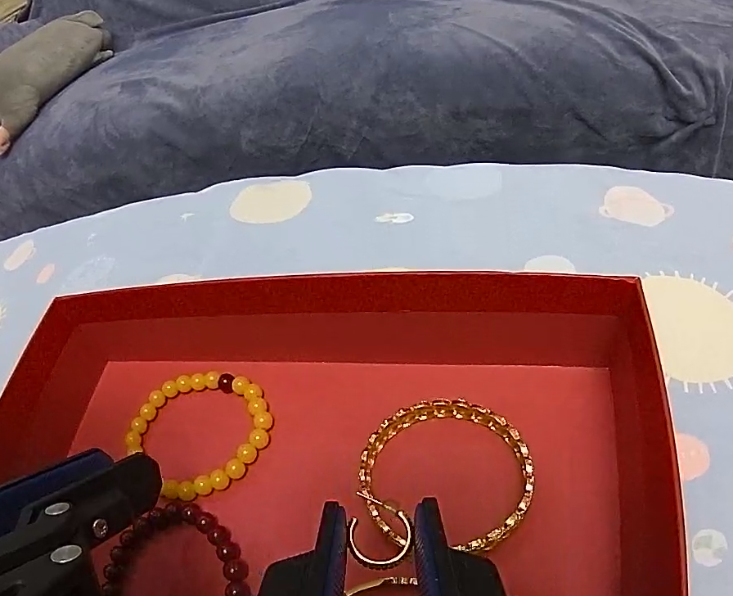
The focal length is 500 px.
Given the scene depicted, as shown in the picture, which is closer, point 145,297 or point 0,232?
point 145,297

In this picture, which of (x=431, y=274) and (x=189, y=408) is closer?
(x=431, y=274)

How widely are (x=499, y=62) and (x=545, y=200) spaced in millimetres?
441

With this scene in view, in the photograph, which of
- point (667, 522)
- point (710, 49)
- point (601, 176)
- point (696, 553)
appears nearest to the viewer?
point (667, 522)

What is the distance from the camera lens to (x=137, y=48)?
3.275 feet

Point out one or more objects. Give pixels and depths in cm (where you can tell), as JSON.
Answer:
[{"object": "red tray", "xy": [649, 372], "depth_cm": 12.6}, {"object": "gold chain bangle", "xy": [524, 459]}, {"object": "dark red bead bracelet", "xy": [215, 540]}, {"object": "yellow bead bracelet", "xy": [256, 417]}]

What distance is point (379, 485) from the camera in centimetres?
16.3

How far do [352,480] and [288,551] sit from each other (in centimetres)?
3.3

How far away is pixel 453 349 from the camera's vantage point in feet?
0.608

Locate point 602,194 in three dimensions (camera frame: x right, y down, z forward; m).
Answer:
(0.127, -0.061, 0.254)

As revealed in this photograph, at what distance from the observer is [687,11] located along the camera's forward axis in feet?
2.010

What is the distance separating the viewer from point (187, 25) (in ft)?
3.344

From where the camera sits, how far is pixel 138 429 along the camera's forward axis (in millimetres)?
196

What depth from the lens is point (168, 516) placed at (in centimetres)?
16.8

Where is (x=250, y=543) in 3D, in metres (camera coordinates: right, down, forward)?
(-0.041, 0.083, 0.158)

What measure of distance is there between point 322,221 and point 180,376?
4.62 inches

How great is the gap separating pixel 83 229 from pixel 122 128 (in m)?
0.480

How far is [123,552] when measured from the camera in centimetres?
16.0
